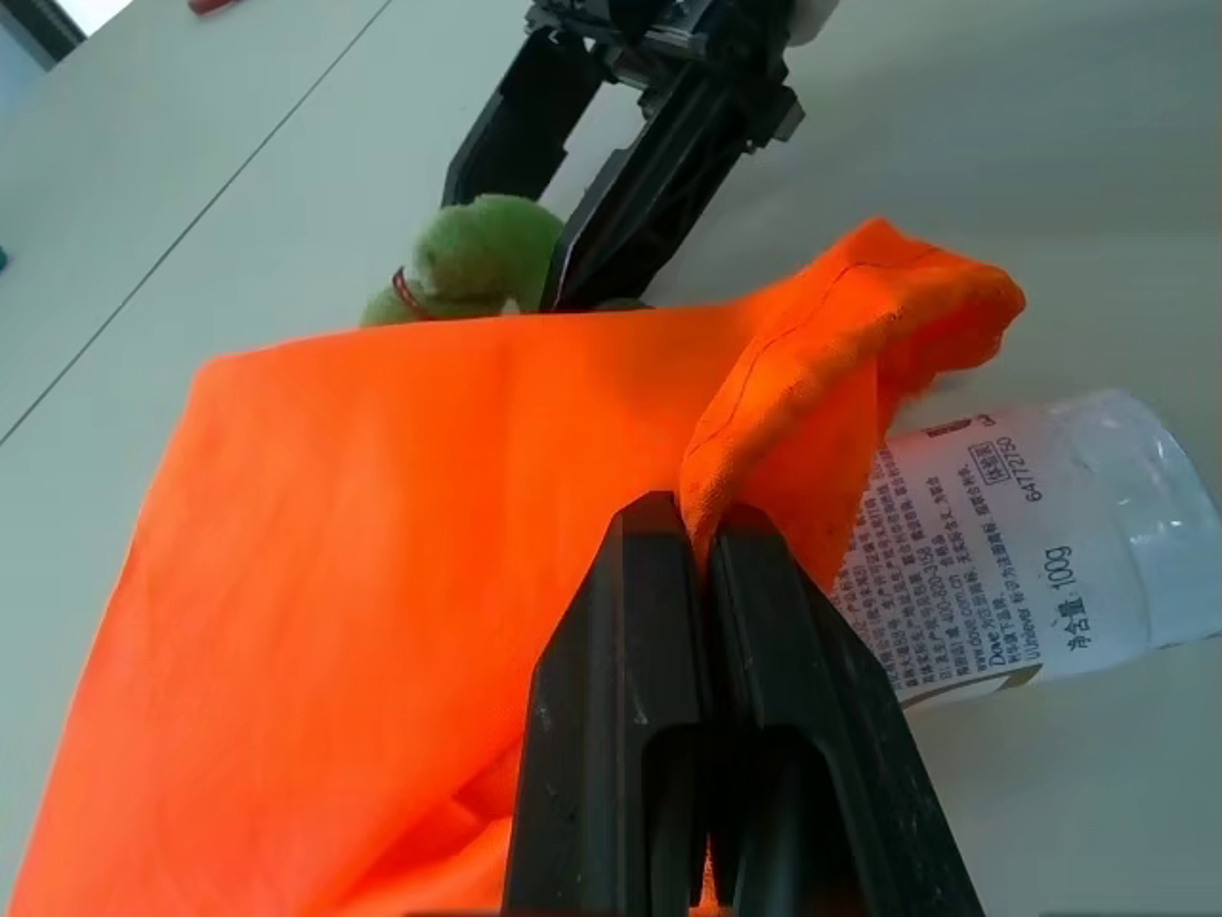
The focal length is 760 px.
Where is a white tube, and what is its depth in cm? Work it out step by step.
Location: (1041, 562)
Endpoints: (993, 412), (1049, 680)
Span in pixels = sqrt((1049 - 993)^2 + (680 - 412)^2) = 274 px
Actual span ≈ 4.3 cm
Distance = focal length * actual span / span in pixels = 760 * 4.3 / 274 = 11.9 cm
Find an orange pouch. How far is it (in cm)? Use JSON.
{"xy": [442, 575], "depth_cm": 12.0}
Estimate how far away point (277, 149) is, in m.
0.353
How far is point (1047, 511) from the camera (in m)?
0.115
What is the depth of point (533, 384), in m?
0.138
